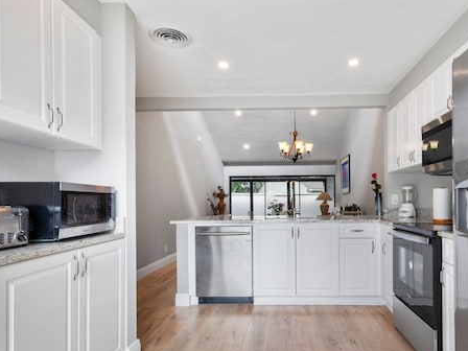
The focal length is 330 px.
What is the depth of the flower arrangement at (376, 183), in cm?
412.1
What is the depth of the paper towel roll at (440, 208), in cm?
258.4
